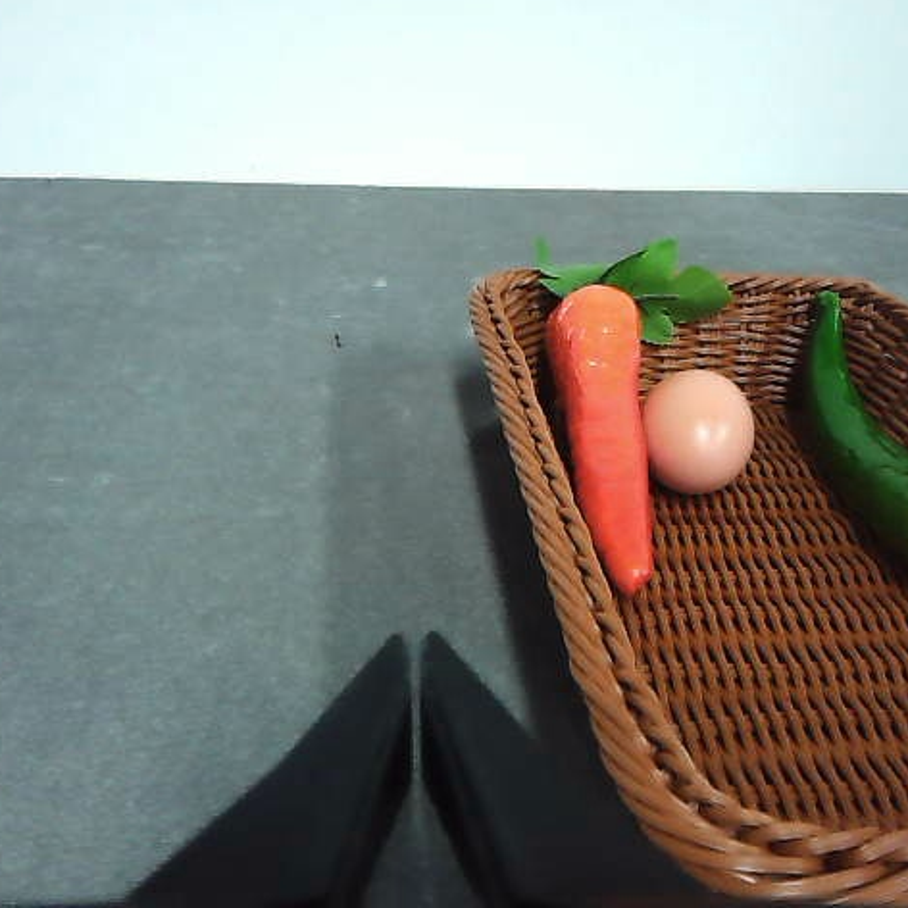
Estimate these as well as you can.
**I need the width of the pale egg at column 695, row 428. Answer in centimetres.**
It measures about 4.0 centimetres.

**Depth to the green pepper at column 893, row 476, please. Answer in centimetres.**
Roughly 31.6 centimetres from the viewpoint.

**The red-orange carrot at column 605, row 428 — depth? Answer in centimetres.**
Its depth is about 32.2 centimetres.

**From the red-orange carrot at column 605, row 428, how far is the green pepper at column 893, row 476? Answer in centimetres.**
I get 10.4 centimetres.

